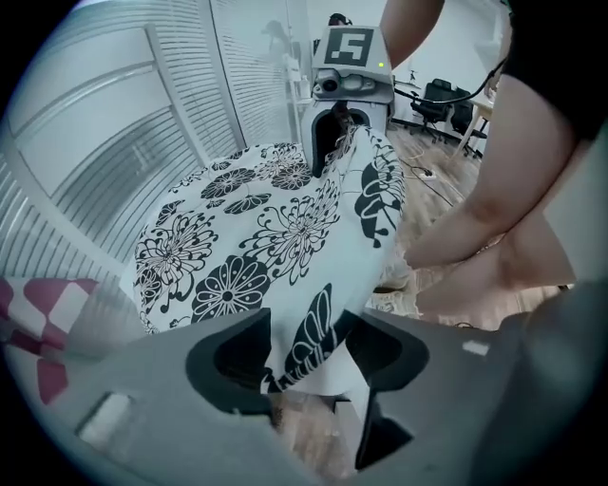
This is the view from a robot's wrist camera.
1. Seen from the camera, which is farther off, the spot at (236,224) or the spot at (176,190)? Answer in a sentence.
The farther one is the spot at (176,190).
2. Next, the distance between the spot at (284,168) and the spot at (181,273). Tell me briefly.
About 23.4 centimetres.
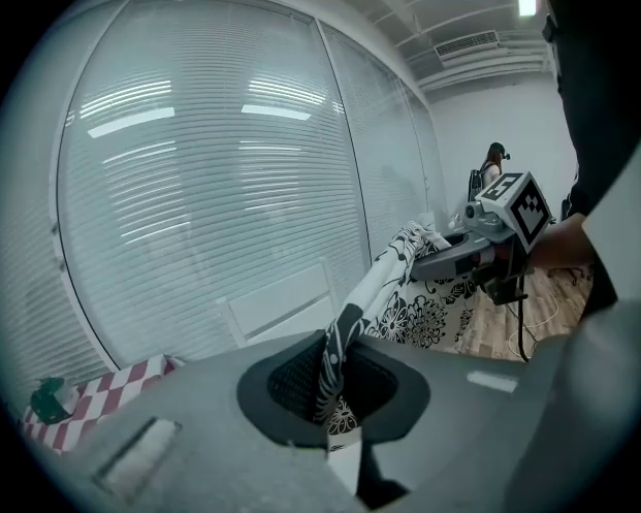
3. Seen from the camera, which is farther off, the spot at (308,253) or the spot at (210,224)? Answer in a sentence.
The farther one is the spot at (308,253).
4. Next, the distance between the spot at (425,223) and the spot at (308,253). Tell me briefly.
About 129.8 centimetres.
